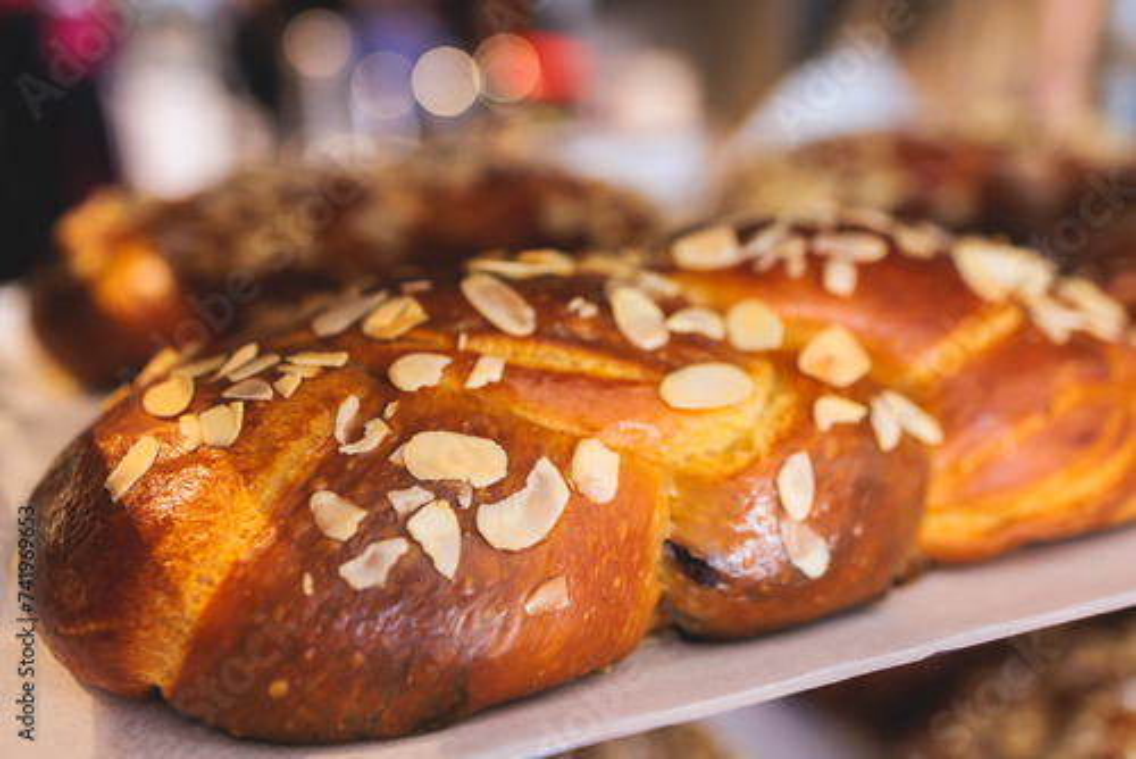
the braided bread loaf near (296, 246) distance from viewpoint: 54.0 cm
